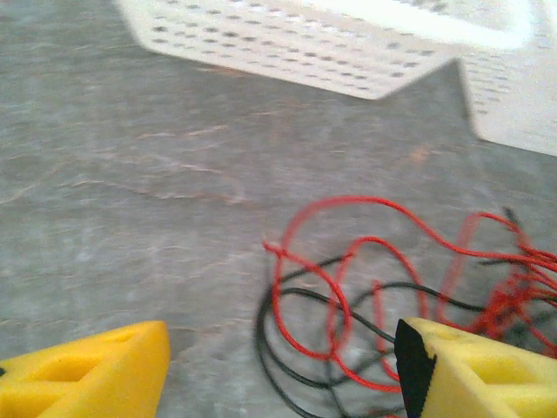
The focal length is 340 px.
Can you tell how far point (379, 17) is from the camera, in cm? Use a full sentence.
Relative to the camera, point (379, 17) sits at a depth of 15.9 cm.

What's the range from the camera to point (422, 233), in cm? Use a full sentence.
Point (422, 233) sits 25.4 cm from the camera.

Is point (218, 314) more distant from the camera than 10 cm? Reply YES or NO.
YES

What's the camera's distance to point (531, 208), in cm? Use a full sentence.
In camera coordinates, point (531, 208) has a depth of 29.8 cm.

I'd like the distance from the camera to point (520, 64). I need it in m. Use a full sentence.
Along the camera's viewing axis, point (520, 64) is 0.241 m out.

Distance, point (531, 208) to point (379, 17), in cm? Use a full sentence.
The estimated distance from point (379, 17) to point (531, 208) is 24.2 cm.

